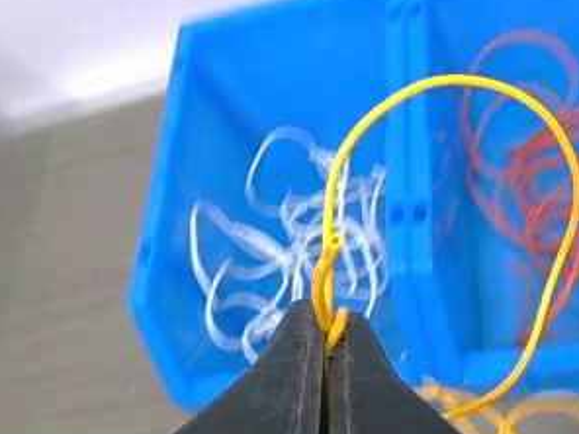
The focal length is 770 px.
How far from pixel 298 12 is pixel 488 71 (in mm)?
129

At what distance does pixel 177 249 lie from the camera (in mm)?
434

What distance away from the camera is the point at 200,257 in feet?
1.486

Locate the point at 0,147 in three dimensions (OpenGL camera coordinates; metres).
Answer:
(-0.256, 0.062, -0.702)

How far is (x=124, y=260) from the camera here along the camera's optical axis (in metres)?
0.571

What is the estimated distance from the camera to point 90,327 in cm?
55.1

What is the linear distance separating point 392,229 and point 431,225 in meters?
0.019

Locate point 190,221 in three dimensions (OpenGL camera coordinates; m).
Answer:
(-0.057, -0.003, -0.452)

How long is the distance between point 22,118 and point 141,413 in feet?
1.159

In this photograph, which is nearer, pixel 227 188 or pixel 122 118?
pixel 227 188

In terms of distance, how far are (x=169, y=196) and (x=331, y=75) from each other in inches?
5.77

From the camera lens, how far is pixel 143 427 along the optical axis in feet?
1.611

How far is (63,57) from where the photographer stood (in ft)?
2.219

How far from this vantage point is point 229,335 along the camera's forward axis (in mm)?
468

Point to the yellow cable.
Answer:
(578, 200)

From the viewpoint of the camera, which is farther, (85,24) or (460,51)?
(85,24)

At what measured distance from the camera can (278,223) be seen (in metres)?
0.525

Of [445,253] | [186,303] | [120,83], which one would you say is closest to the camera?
[445,253]
